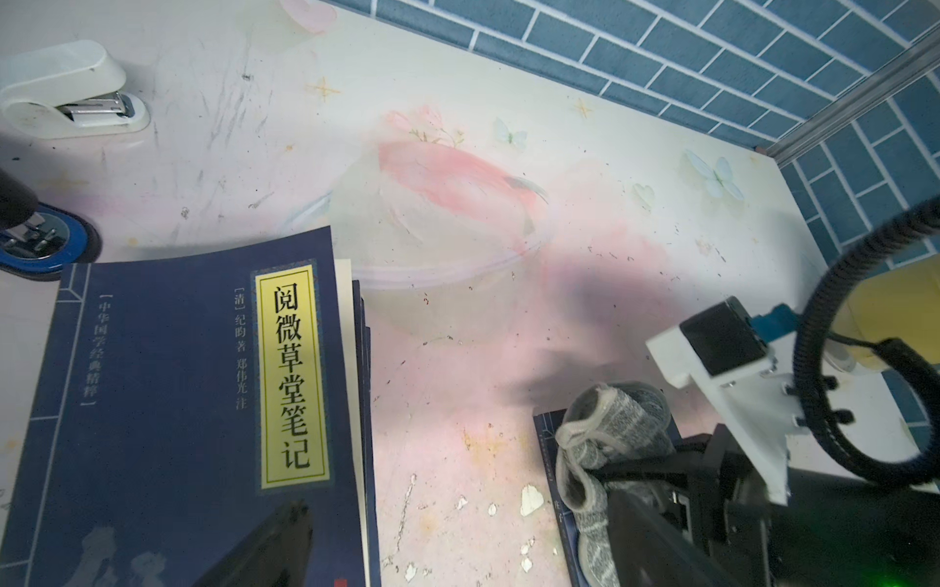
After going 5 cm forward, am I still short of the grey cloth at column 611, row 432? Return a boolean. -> True
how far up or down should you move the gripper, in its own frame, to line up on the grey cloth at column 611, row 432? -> Down 6.8 cm.
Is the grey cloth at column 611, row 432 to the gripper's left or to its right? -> Right.
